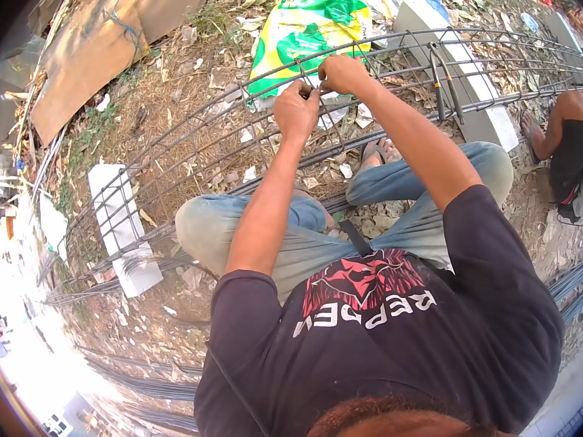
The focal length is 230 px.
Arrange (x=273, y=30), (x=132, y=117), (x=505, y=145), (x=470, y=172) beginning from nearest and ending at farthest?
(x=470, y=172) < (x=505, y=145) < (x=273, y=30) < (x=132, y=117)

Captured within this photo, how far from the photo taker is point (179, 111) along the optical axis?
754 mm

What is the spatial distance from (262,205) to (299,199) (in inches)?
11.47

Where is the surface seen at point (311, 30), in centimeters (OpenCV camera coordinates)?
(5.9, -69.3, 60.7)

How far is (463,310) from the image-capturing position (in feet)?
0.49

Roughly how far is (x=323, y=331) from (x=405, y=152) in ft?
0.89

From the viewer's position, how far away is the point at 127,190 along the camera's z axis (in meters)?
0.87

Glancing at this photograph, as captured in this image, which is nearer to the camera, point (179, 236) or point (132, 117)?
point (179, 236)

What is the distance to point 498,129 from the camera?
16.26 inches

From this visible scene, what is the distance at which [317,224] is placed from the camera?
650 mm

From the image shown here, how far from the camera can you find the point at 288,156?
14.75 inches

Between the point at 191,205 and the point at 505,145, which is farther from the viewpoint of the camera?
the point at 505,145

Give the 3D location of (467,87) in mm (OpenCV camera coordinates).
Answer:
(507, -386, 416)

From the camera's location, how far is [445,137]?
23.5 cm

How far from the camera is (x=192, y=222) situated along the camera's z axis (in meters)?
0.36

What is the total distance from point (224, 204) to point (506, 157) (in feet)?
1.83

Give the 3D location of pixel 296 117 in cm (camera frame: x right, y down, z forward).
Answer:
(0.6, -17.7, 36.5)

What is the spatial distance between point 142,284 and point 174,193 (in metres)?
0.41

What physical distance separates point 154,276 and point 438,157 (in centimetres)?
103.0

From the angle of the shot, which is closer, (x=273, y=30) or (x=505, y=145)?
(x=505, y=145)

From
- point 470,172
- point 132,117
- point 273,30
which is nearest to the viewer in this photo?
point 470,172

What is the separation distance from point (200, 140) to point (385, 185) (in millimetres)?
673

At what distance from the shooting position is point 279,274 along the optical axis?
0.43 m
